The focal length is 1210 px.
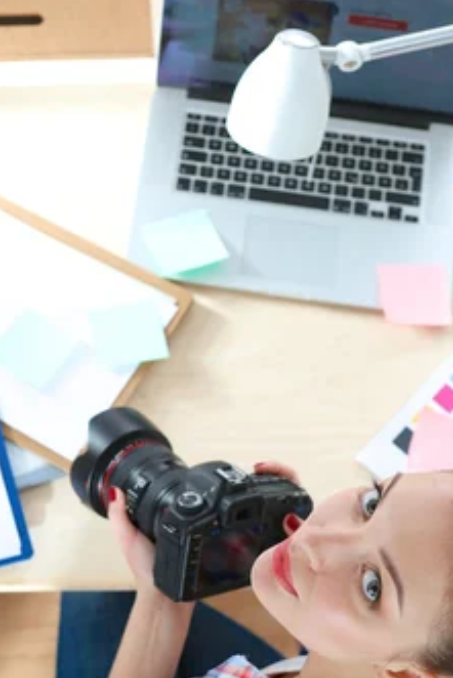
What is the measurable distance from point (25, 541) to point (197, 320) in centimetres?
30

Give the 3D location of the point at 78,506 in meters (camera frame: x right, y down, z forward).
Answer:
(-0.14, 0.17, 1.18)

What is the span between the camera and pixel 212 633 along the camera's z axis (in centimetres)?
134

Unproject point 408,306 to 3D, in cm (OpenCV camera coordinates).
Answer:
(19, -3, 129)

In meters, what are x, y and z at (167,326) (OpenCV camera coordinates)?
(-0.06, -0.01, 1.25)

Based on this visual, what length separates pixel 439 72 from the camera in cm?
132

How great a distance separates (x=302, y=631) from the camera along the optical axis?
981 millimetres

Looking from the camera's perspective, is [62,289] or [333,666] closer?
[333,666]

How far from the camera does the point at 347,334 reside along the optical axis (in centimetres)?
129

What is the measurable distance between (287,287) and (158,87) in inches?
11.0

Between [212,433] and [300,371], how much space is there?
116 mm

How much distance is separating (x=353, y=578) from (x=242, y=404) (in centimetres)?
34

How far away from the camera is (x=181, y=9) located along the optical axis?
1.28 m

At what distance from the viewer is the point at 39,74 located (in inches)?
53.8

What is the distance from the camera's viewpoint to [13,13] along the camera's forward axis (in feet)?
4.50

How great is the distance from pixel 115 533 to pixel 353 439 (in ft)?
0.86

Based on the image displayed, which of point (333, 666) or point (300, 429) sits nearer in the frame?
point (333, 666)

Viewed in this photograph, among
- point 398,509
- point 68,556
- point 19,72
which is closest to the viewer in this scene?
point 398,509

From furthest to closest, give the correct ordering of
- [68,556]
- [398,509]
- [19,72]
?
[19,72], [68,556], [398,509]

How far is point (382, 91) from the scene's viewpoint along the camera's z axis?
135 centimetres

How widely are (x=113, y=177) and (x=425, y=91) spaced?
35 cm

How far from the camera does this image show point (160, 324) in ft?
4.09

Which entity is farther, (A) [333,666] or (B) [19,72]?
(B) [19,72]
